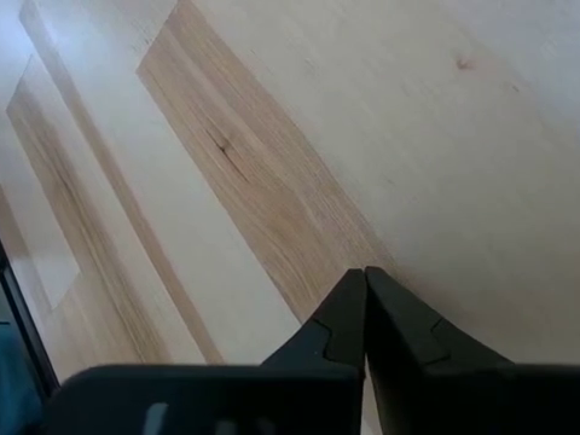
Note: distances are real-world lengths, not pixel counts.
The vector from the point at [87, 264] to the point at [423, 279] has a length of 159 mm.
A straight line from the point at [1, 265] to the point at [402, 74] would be 239 mm long.
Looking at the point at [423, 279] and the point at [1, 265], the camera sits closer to the point at [423, 279].
